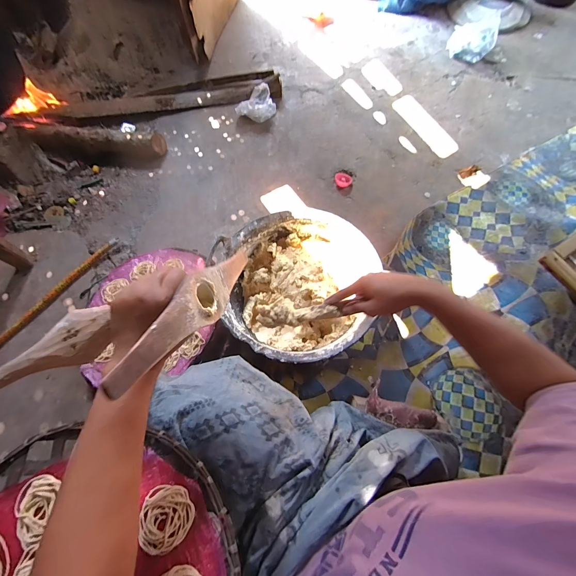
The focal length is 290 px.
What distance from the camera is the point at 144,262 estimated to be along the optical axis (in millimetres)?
833

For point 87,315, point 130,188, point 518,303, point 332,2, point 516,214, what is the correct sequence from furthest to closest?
point 332,2 > point 130,188 > point 516,214 > point 518,303 > point 87,315

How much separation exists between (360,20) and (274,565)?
2.15 metres

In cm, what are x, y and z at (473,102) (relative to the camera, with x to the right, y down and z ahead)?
(77.8, -77.8, 121.7)

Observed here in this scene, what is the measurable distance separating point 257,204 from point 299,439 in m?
0.82

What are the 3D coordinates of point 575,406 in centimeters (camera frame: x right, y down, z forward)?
(29.1, 12.1, 29.3)

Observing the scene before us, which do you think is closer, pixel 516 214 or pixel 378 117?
pixel 516 214

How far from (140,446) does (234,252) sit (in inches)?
22.33

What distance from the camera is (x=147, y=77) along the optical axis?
1425mm

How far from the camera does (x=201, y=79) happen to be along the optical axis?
140.3cm

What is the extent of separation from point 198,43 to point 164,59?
9.89 inches

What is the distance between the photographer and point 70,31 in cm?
136.2

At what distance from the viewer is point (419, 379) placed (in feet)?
2.56

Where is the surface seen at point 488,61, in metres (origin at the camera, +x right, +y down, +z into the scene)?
(0.920, -1.038, 1.327)

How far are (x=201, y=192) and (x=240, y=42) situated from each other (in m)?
1.00

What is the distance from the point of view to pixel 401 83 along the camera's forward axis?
1.29 metres

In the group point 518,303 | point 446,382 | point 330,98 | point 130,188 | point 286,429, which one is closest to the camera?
point 286,429

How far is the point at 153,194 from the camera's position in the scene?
1.12 metres

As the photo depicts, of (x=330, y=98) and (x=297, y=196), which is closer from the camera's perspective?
(x=297, y=196)

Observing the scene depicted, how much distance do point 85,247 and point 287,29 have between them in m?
1.52

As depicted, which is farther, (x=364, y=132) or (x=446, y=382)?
(x=364, y=132)

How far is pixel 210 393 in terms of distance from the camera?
0.47m

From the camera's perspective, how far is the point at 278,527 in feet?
1.29
